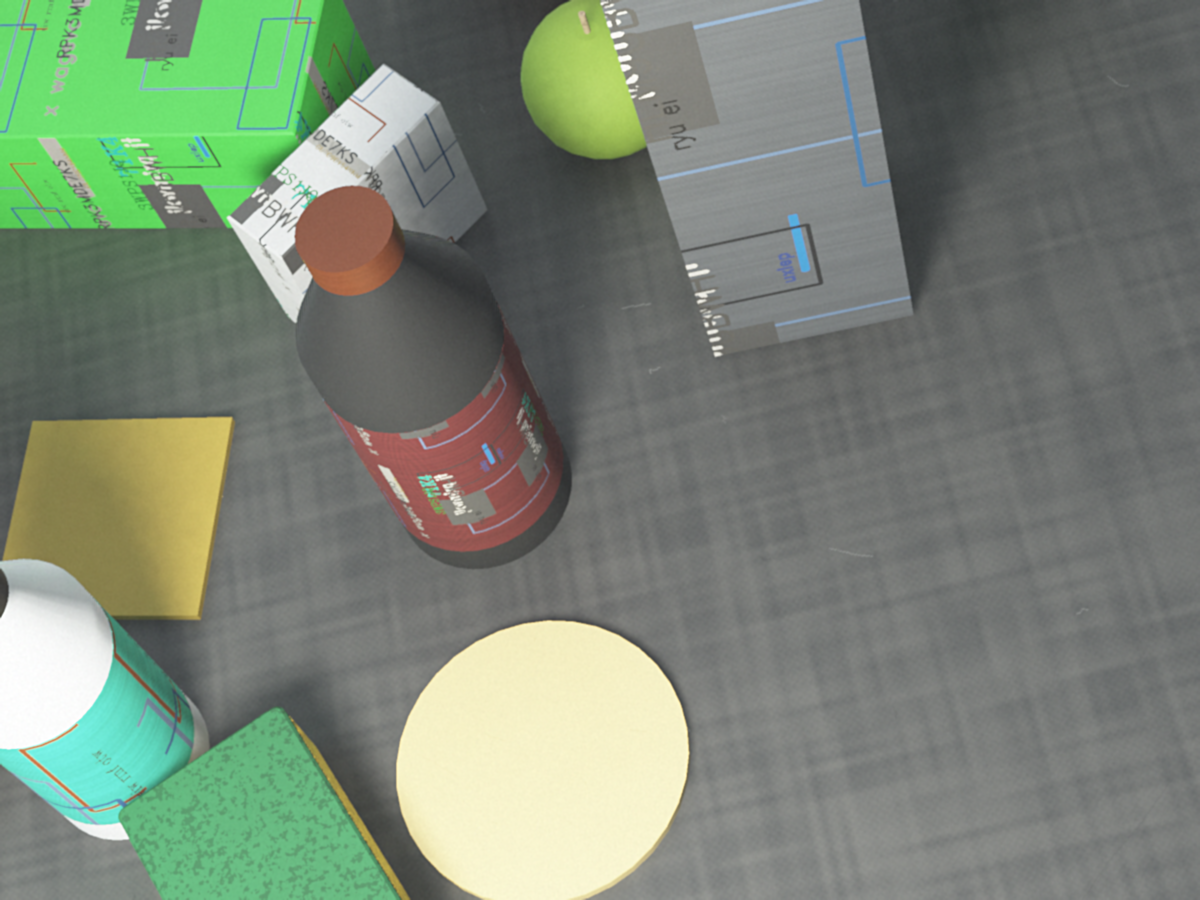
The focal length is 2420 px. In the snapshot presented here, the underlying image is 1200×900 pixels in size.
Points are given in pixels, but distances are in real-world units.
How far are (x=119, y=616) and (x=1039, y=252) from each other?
34.9 centimetres

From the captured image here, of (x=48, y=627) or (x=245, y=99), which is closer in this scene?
(x=48, y=627)

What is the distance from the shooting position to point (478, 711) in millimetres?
808

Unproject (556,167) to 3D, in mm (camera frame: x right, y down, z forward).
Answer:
(-16, -106, 909)

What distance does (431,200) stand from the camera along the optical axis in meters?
0.88

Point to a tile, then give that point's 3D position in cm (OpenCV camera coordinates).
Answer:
(125,509), at (-17.2, 2.2, 87.3)

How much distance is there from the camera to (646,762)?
31.00 inches

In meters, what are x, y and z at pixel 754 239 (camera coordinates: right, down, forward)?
(0.051, -0.069, 0.794)

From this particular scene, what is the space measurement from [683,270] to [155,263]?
20.7cm

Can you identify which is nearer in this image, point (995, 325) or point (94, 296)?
point (995, 325)

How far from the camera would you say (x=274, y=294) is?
2.909 ft

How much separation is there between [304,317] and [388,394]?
1.44 inches

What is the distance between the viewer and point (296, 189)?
84.0 centimetres

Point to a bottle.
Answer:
(427, 383)

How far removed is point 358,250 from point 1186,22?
352 millimetres

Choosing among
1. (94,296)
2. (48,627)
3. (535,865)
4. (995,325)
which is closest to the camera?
(48,627)

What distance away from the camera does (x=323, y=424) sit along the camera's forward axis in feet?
2.88

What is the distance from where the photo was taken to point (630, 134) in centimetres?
87.3

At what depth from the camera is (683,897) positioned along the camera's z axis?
768mm
